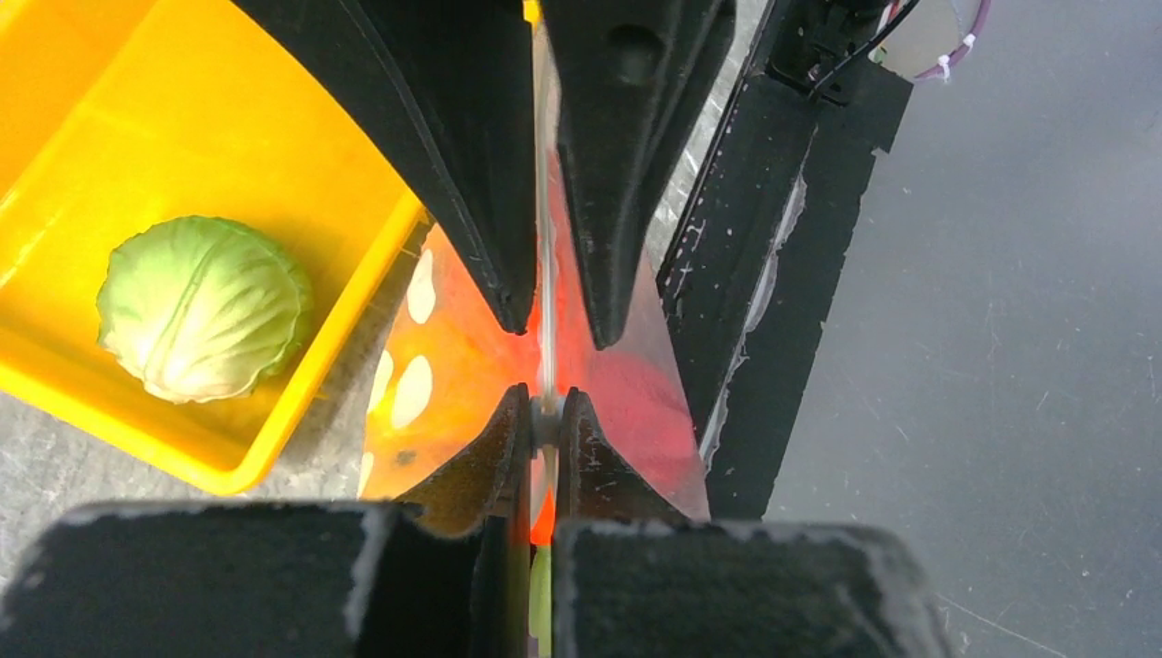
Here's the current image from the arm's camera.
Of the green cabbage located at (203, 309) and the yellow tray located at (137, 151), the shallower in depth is the green cabbage.
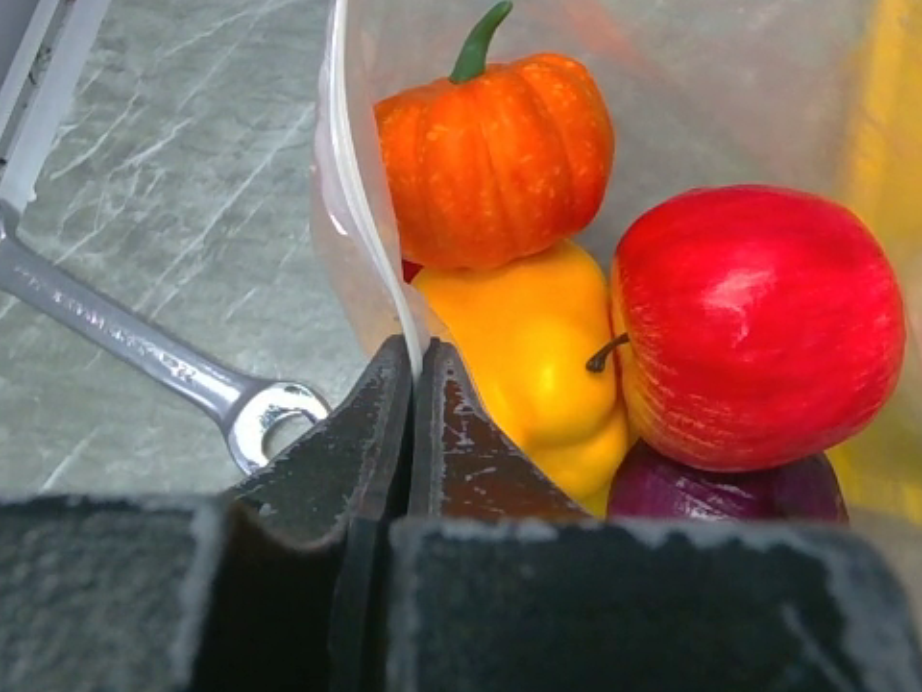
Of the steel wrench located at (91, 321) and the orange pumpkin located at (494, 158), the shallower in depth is the orange pumpkin.
